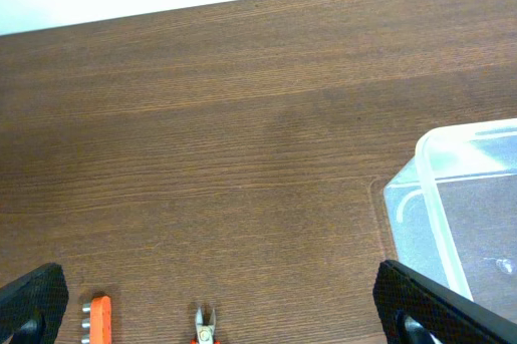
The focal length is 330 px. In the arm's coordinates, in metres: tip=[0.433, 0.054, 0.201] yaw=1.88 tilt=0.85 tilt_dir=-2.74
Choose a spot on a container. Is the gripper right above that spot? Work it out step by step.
Container: at (464, 195)
Going straight down, the gripper lands at: (246, 292)
Error right in the picture ~ 0.202 m
Error up in the picture ~ 0.083 m
Picture right, in the arm's axes = (cos(yaw), sin(yaw)) = (cos(1.88), sin(1.88)) = (-0.304, 0.953)
Picture up, in the arm's axes = (-sin(yaw), cos(yaw)) = (-0.953, -0.304)
Move = error right * picture right + error up * picture up = 0.202 * (-0.304, 0.953) + 0.083 * (-0.953, -0.304) = (-0.141, 0.167) m
Goal = tip + move = (0.433, 0.054) + (-0.141, 0.167) = (0.292, 0.221) m
Distance to move = sqrt((-0.141)**2 + 0.167**2) = 0.219 m
Lined up (within 0.02 m)? 0.219 >= 0.02, so no
